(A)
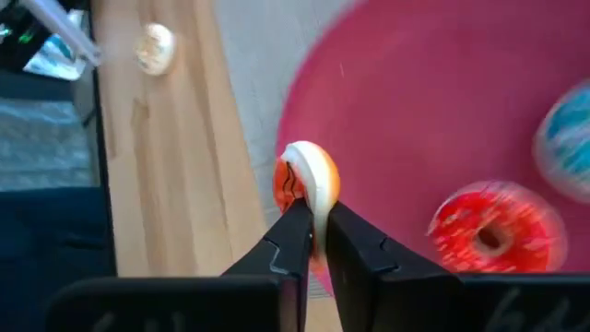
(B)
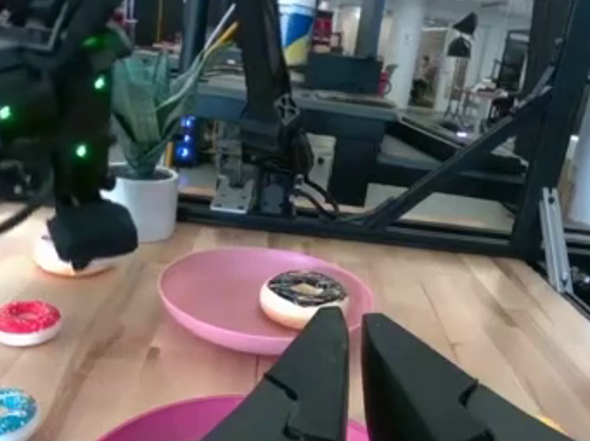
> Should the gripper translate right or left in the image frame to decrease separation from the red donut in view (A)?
right
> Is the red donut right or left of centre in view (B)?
left
